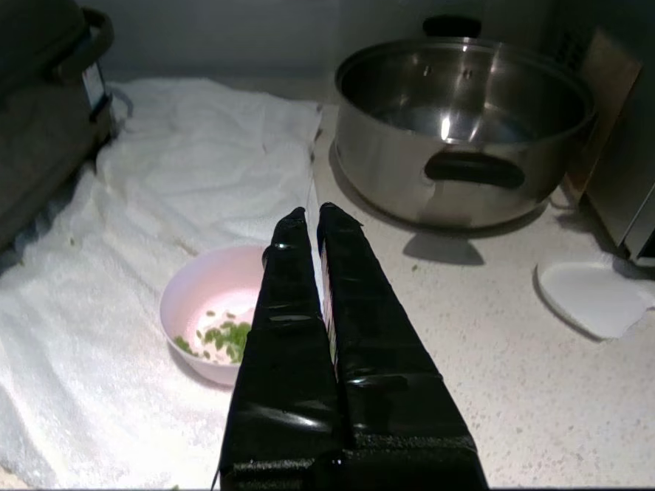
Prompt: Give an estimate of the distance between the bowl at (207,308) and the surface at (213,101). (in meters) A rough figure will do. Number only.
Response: 0.36

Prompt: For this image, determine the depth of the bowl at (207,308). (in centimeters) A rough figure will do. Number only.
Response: 38

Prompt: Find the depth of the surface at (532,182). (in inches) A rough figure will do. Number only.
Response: 17

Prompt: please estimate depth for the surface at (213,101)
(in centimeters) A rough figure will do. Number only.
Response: 64

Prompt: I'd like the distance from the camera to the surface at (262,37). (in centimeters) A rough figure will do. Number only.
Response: 66

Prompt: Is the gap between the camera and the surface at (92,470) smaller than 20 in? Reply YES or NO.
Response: YES

